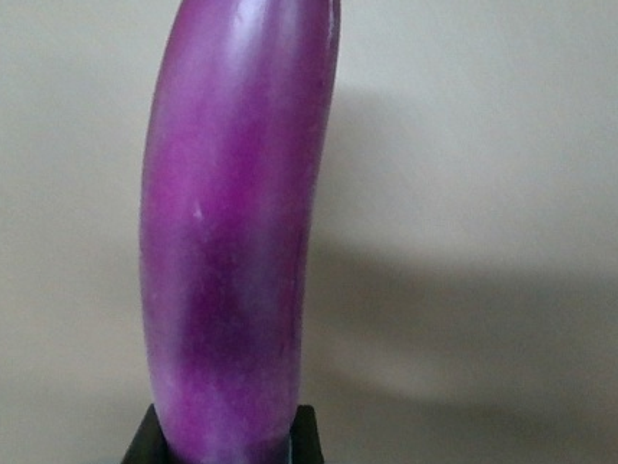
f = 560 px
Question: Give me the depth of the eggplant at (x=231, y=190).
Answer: 4.0 in

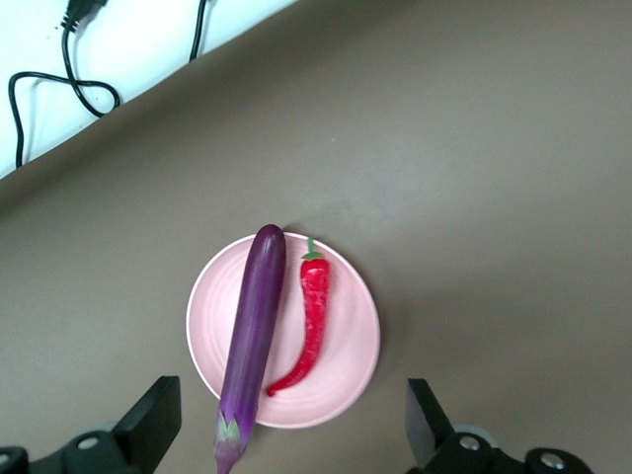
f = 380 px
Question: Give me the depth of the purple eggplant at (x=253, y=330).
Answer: 13.6 in

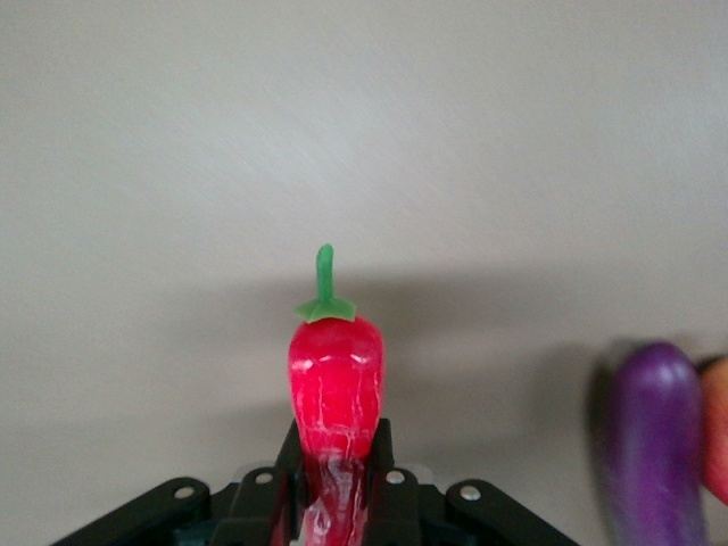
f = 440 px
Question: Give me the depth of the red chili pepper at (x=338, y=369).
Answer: 4.8 in

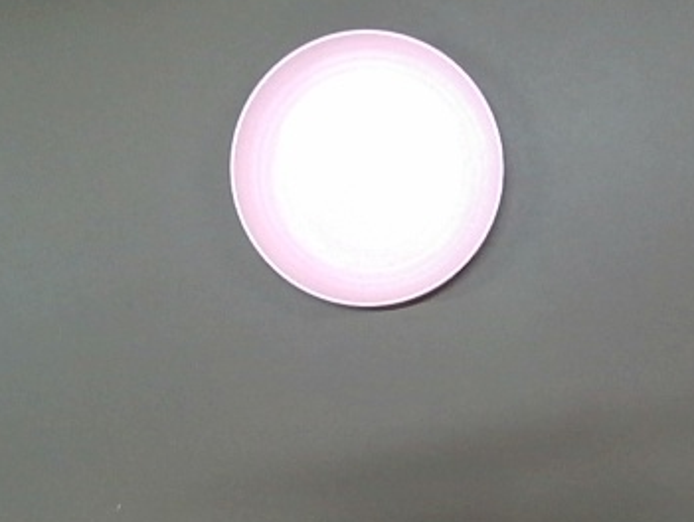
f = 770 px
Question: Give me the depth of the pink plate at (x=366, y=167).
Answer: 22.7 in

